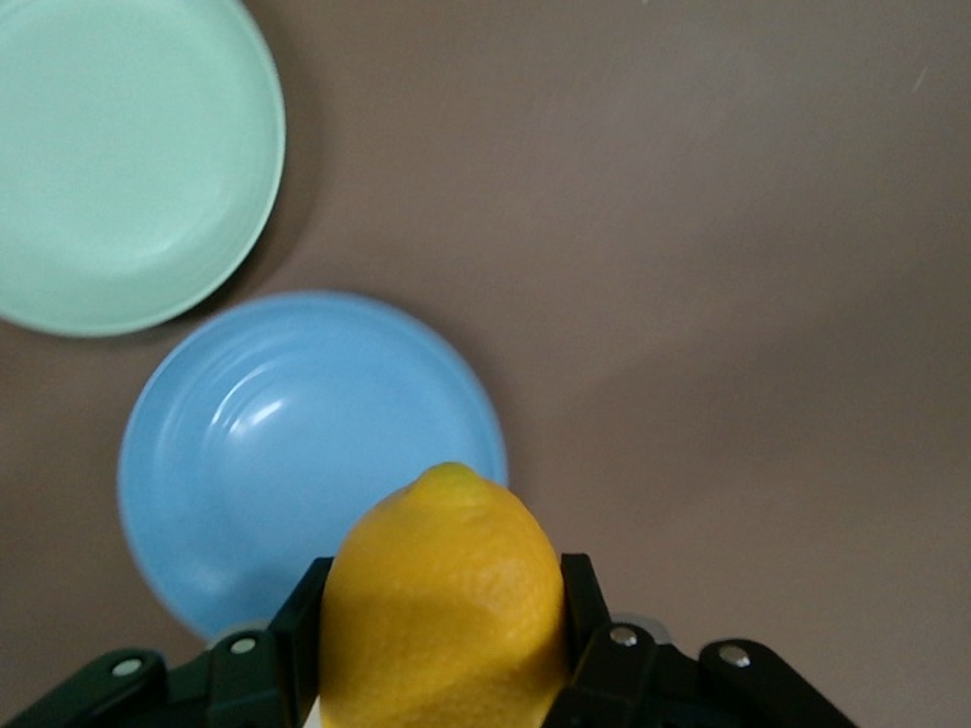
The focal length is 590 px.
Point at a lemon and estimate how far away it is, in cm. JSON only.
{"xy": [443, 621], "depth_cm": 11.8}
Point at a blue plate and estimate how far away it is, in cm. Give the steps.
Position in the image: (305, 405)
Edge pixels: (125, 533), (451, 348)
Size in the image = √((451 - 125)² + (533 - 348)²) = 375 px
Physical size ≈ 20.1 cm
Depth = focal length · physical size / size in the image = 590 · 20.1 / 375 = 31.6 cm
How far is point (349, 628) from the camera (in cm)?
12.3
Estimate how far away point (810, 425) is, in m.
0.337
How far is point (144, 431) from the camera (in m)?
0.309
